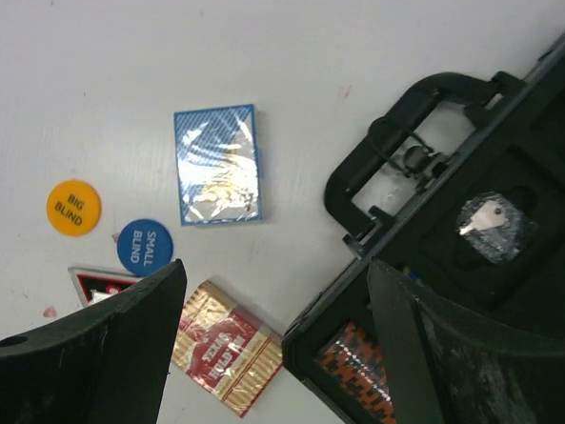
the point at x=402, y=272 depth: 23.9 cm
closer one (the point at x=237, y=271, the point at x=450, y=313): The point at x=450, y=313
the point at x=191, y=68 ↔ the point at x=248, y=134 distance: 8.3 cm
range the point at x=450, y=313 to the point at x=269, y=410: 26.7 cm
